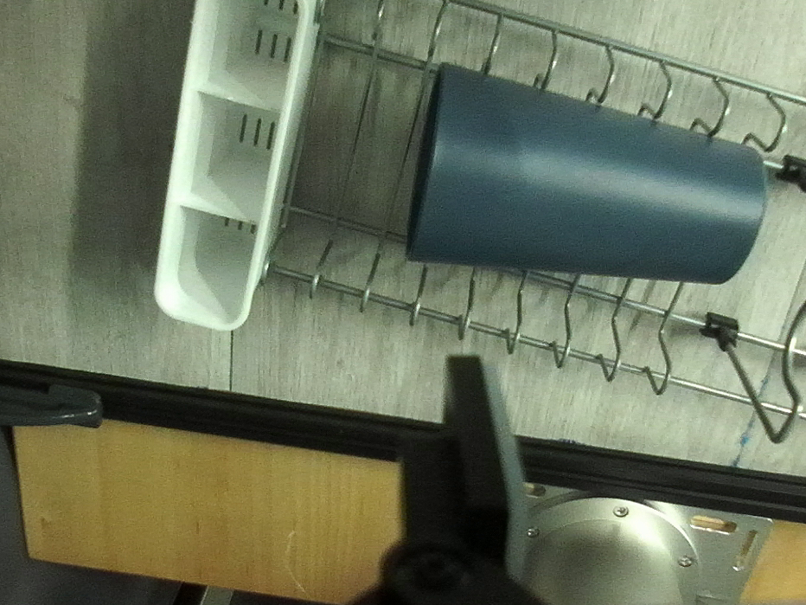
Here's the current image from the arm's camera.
With an aperture of 0.1 m, is the gripper too narrow for the dark blue cup?
No.
left or right: which way should the dark blue cup move to be centred horizontally in the shot?
Left.
